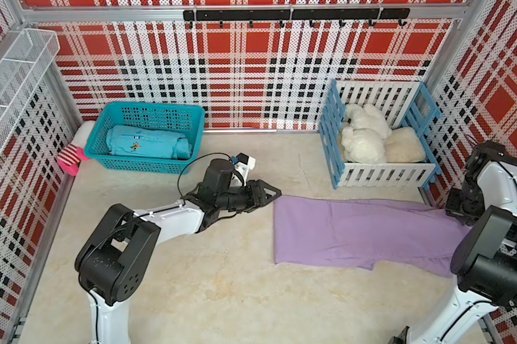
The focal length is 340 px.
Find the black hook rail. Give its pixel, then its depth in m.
(373, 14), 0.904 m
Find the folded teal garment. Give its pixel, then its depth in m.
(154, 142), 1.094 m
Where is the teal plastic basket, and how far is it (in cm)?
(153, 138), 109.7 cm
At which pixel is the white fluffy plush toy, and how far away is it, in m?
(366, 130), 1.018 m
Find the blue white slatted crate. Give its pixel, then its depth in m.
(411, 104), 1.152 m
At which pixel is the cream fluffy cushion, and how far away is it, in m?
(403, 145), 1.076 m
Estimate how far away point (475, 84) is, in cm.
92.2
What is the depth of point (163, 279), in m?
0.902
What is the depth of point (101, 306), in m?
0.546
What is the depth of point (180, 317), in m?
0.842
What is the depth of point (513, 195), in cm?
55.5
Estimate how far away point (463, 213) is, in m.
0.799
